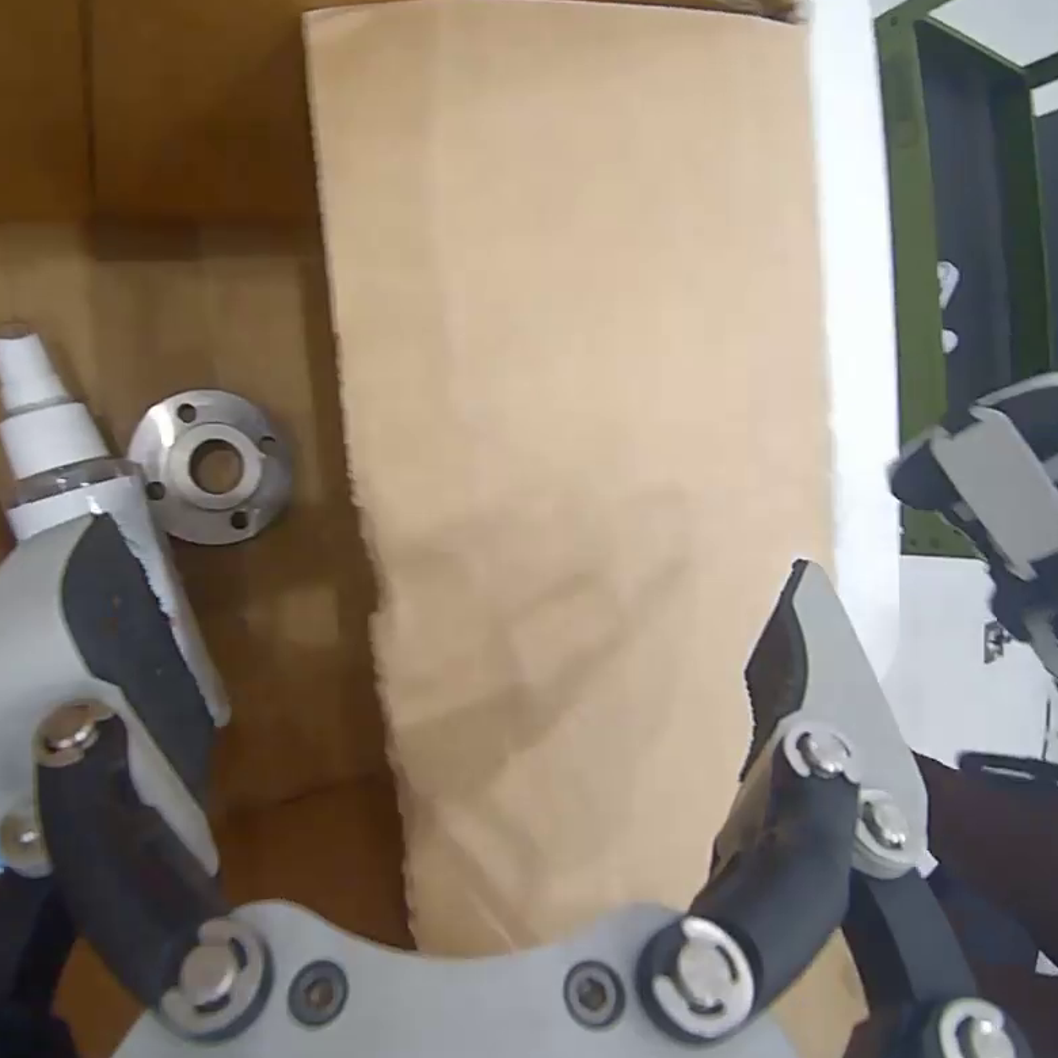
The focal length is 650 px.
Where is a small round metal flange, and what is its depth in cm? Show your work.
Pixel: (209, 468)
Edge pixels: (180, 393), (247, 540)
Size in pixels = sqrt((247 - 180)^2 + (540 - 393)^2) = 162 px
Actual size: about 5.8 cm
Depth = focal length * actual size / size in pixels = 650 * 5.8 / 162 = 23.3 cm
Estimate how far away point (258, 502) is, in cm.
24.6
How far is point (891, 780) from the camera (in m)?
0.082
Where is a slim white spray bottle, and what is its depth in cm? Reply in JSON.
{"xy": [54, 423], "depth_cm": 19.1}
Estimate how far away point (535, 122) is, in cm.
14.9
